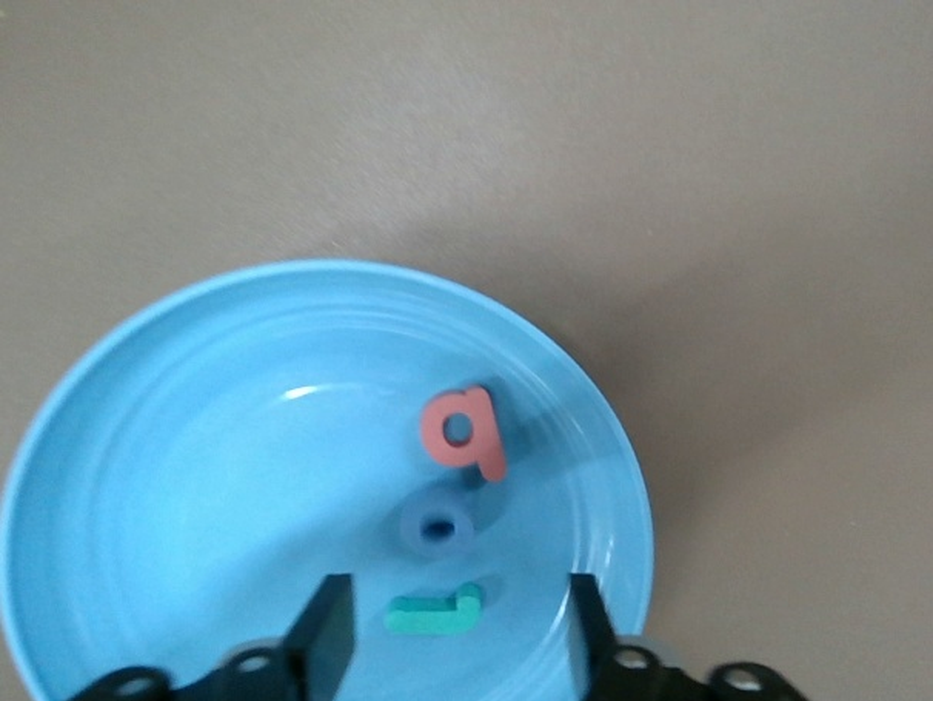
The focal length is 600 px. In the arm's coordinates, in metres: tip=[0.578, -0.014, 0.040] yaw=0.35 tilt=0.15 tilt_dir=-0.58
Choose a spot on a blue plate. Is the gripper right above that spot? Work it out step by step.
Blue plate: pixel (183, 464)
Going straight down, the gripper lands at: (456, 539)
Error right in the image ≈ -0.087 m
Error up in the image ≈ 0.030 m
Image right, in the arm's axes = (cos(yaw), sin(yaw)) = (cos(0.35), sin(0.35)) = (0.939, 0.343)
Image up, in the arm's axes = (-sin(yaw), cos(yaw)) = (-0.343, 0.939)
Move = error right * image right + error up * image up = -0.087 * (0.939, 0.343) + 0.030 * (-0.343, 0.939) = (-0.092, -0.002) m
Goal = tip + move = (0.578, -0.014) + (-0.092, -0.002) = (0.486, -0.016) m
Length of the move = sqrt((-0.092)^2 + (-0.002)^2) = 0.092 m
Lined up (within 0.02 m)? 0.092 >= 0.02, so no
